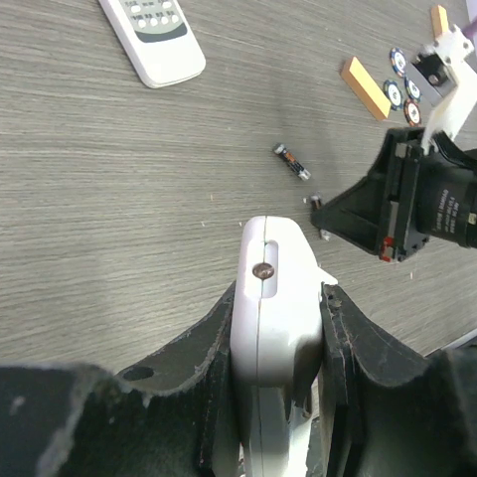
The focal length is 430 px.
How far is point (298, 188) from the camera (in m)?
0.397
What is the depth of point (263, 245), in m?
0.107
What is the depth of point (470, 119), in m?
0.715
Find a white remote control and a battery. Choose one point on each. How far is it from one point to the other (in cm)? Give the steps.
White remote control: at (151, 27), depth ≈ 29.4 cm
Battery: at (279, 149), depth ≈ 37.8 cm
Difference across the image ≈ 10.9 cm
Depth difference = 37.8 − 29.4 = 8.4 cm
Straight-line distance = √(difference across the image² + depth difference²) = √(10.9² + 8.4²) = 13.8 cm
